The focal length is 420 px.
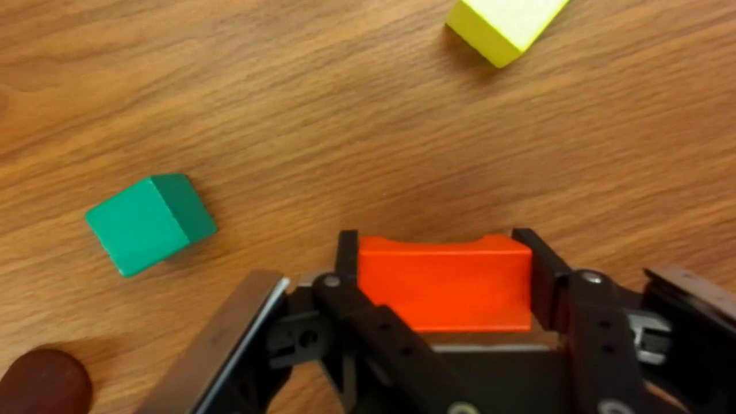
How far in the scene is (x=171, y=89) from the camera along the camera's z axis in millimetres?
177

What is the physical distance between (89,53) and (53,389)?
0.471 feet

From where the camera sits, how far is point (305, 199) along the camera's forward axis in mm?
180

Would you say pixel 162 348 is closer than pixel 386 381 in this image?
No

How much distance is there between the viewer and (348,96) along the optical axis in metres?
0.174

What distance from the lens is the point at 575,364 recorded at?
81 millimetres

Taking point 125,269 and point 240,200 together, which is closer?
point 125,269

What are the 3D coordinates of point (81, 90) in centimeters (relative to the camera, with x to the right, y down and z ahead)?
(-12.2, -5.0, 17.9)

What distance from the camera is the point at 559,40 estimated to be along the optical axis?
167 mm

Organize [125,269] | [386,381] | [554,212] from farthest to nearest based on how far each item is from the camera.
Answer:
1. [554,212]
2. [125,269]
3. [386,381]

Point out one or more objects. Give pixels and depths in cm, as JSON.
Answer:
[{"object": "orange rectangular block", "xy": [445, 287], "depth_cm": 14.3}, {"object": "yellow block", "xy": [503, 28], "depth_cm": 14.0}, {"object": "green cube", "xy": [141, 227], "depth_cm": 15.1}]

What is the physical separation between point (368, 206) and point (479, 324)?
0.066 m

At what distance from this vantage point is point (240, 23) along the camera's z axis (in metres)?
0.172

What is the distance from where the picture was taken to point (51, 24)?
176 millimetres

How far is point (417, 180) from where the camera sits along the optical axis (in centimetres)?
17.7

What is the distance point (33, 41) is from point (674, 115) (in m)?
0.265

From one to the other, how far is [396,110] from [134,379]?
0.171 meters

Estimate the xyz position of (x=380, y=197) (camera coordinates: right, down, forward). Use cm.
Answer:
(0.4, -0.5, 17.8)
